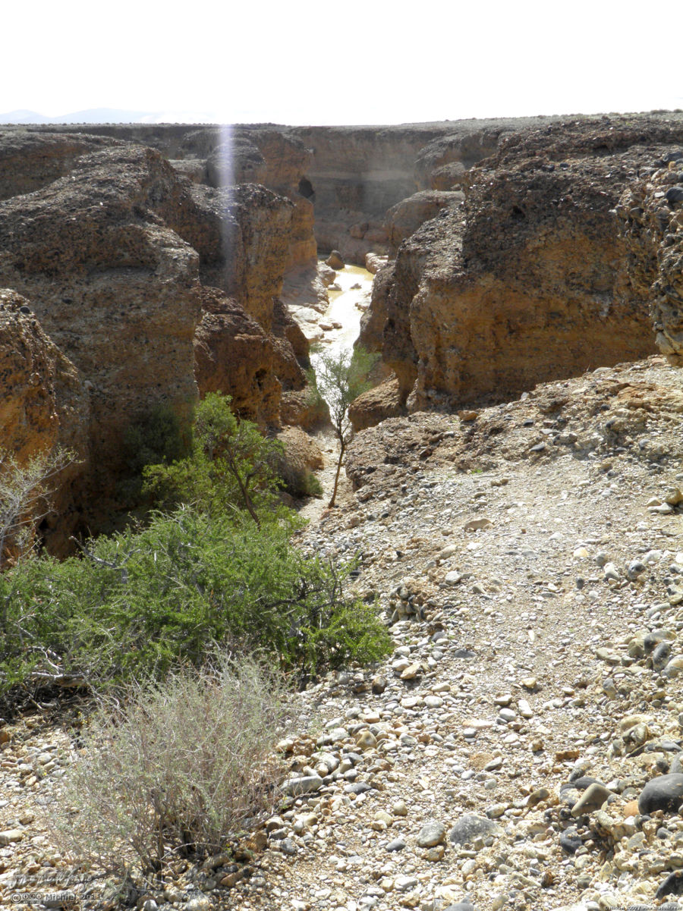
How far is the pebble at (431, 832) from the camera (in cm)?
331.1
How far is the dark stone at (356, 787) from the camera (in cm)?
373.8
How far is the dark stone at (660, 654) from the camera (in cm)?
392.2
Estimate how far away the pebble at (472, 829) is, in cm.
329.0
